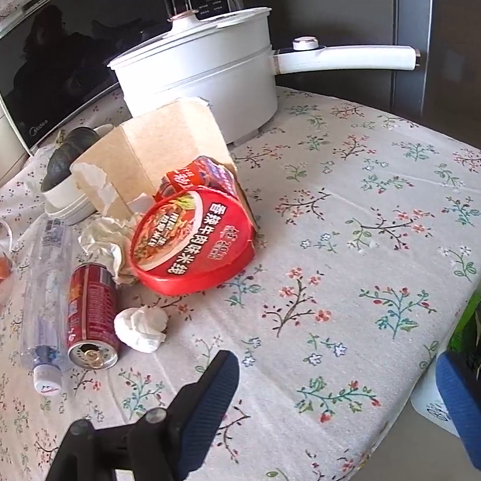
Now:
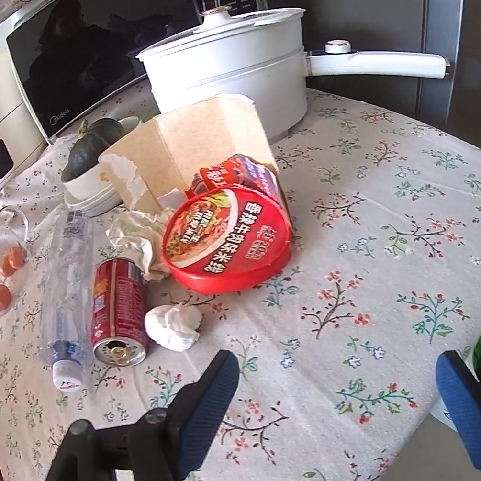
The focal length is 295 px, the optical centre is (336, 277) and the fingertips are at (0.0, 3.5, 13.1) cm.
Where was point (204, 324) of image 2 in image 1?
[171, 326]
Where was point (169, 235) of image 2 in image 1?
[137, 239]
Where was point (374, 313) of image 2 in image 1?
[336, 309]
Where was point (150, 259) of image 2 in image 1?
[119, 264]
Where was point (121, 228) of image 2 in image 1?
[92, 234]
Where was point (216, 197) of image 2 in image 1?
[182, 200]
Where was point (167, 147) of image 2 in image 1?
[134, 153]
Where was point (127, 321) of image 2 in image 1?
[98, 324]
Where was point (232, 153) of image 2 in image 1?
[196, 155]
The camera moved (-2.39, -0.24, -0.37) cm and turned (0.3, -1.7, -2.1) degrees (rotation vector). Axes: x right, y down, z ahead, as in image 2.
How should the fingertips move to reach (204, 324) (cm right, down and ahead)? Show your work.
Same point in image 1: (171, 326)
Lens distortion: too large to triangulate
Estimated depth ≈ 22.2 cm
Right of the camera ≈ -10.8 cm
Down from the camera ≈ 3.8 cm
Offset = (right, down, depth) - fingertips = (-10.8, 3.8, 22.2) - (0.0, 3.5, 13.1) = (-10.8, 0.3, 9.1) cm
Would the fingertips close on that exact spot? no
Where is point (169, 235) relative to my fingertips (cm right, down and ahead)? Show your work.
Same point in image 1: (137, 239)
Lens distortion: too large to triangulate
Estimated depth ≈ 23.2 cm
Right of the camera ≈ -15.0 cm
Down from the camera ≈ -3.8 cm
Offset = (right, down, depth) - fingertips = (-15.0, -3.8, 23.2) - (0.0, 3.5, 13.1) = (-15.0, -7.3, 10.1) cm
Would the fingertips close on that exact spot? no
